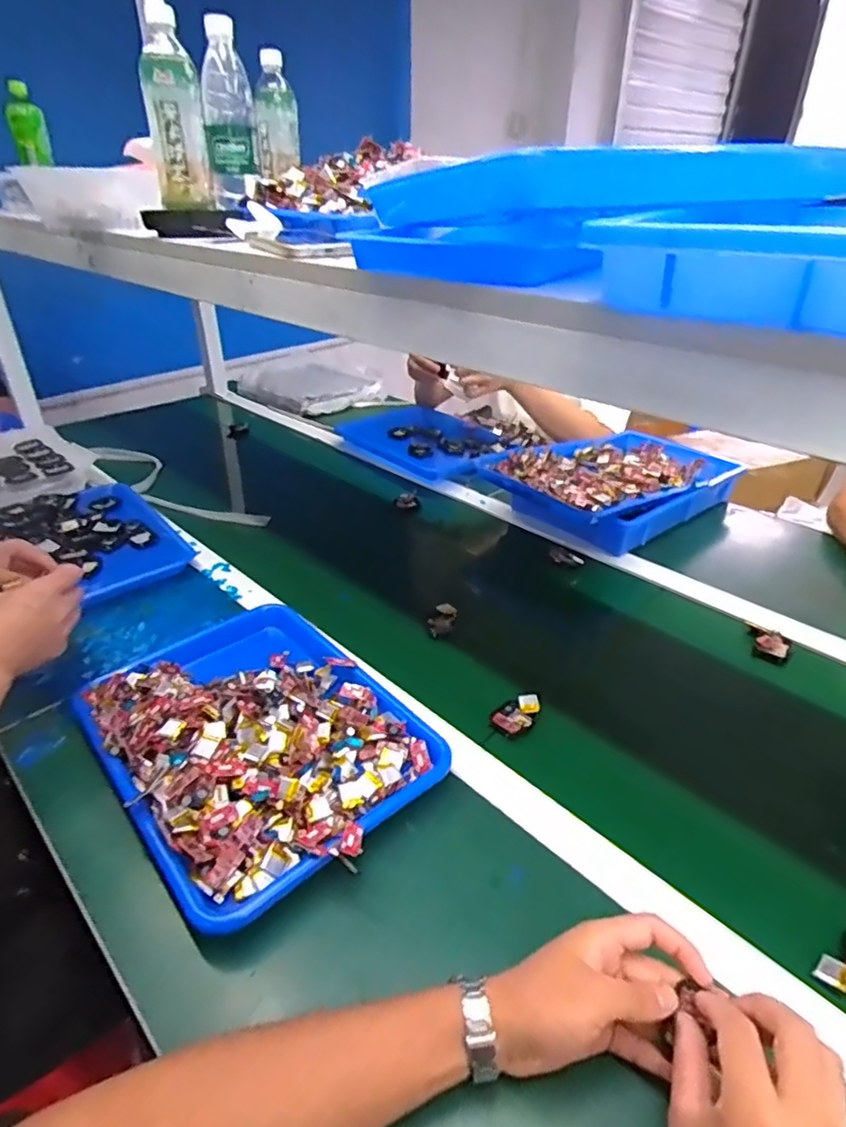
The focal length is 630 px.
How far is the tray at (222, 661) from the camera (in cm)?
61.4
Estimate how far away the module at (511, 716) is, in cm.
65.1
